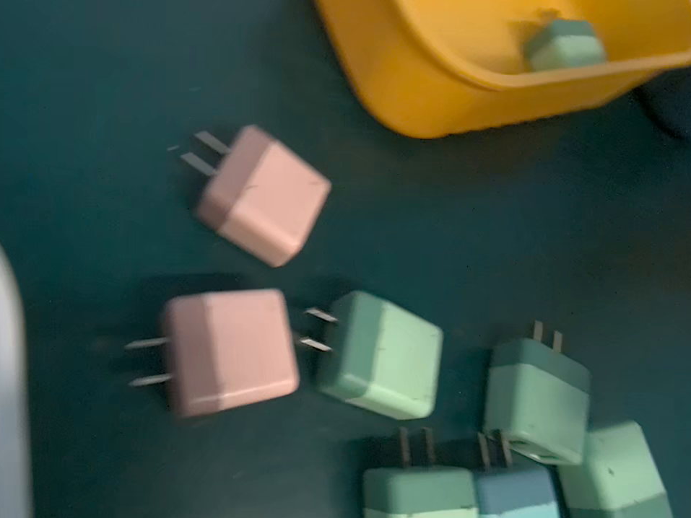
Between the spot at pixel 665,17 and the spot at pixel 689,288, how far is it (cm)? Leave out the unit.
16.1
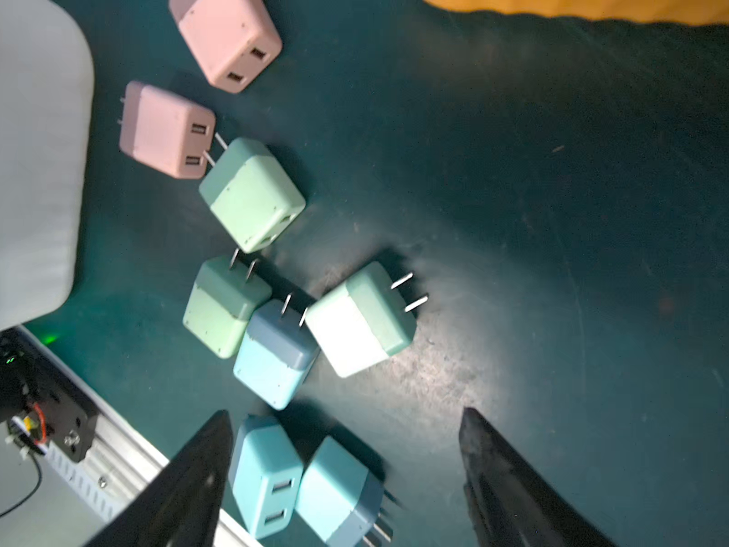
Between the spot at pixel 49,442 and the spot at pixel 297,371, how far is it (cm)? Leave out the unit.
34.3
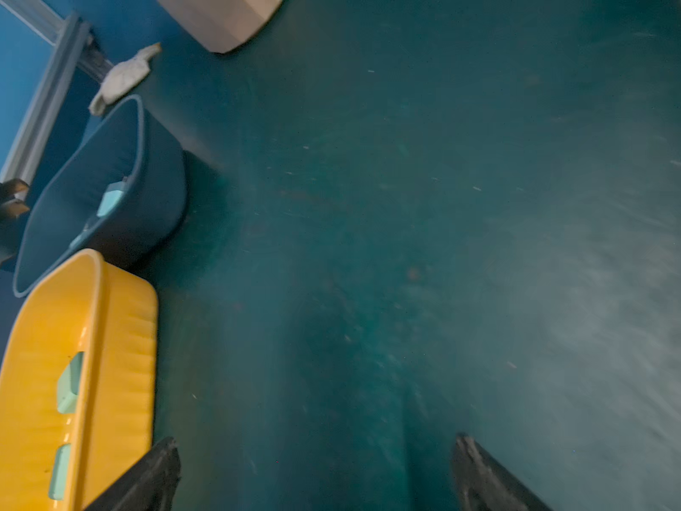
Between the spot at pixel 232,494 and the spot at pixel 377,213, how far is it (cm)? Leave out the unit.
19.8
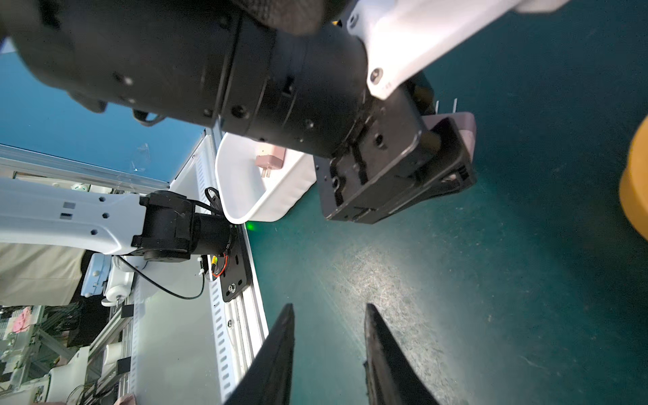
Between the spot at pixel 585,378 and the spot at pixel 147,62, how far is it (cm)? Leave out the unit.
27.9
